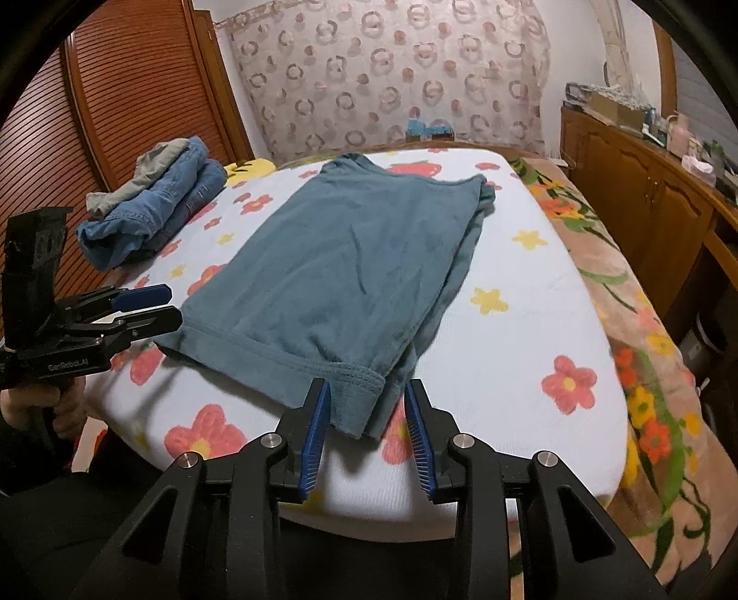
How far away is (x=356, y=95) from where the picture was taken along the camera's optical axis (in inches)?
62.08

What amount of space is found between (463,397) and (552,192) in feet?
3.47

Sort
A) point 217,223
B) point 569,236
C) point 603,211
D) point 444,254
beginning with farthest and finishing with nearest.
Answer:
point 603,211
point 569,236
point 217,223
point 444,254

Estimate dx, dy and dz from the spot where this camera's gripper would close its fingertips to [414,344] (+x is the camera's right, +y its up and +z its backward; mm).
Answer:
(23, 21, -22)

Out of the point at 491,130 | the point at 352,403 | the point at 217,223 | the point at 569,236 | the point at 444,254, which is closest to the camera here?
the point at 352,403

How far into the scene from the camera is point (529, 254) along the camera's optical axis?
18.8 centimetres

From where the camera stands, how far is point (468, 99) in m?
1.44

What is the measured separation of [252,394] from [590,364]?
190 mm

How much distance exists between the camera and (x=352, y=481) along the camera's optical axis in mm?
112

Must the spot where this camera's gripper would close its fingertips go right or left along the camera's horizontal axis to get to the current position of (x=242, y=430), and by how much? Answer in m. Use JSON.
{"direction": "left", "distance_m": 0.068}

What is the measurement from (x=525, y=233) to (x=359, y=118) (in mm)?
2023

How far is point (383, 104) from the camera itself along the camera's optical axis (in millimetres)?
1597

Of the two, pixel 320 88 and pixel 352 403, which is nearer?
pixel 352 403

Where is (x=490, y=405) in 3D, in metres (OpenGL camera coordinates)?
(0.057, -0.043, -0.124)

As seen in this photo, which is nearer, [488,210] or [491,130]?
[488,210]

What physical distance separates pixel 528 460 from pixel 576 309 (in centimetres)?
12.3

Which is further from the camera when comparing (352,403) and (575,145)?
(575,145)

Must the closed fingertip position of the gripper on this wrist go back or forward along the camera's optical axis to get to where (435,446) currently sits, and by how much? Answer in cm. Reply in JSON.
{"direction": "back", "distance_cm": 5.0}

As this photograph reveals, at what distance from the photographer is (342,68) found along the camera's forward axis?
142.4 cm

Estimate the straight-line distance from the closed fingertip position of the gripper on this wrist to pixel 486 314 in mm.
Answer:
83

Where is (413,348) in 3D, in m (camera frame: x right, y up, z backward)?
(0.023, -0.017, -0.148)

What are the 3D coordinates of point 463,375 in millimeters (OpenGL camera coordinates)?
(48, -30, -138)

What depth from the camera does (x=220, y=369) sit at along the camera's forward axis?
0.15 meters

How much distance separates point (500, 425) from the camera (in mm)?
116

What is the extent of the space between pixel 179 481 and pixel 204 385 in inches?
4.44

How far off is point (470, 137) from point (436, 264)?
6.534 feet

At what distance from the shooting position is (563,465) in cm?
6.2
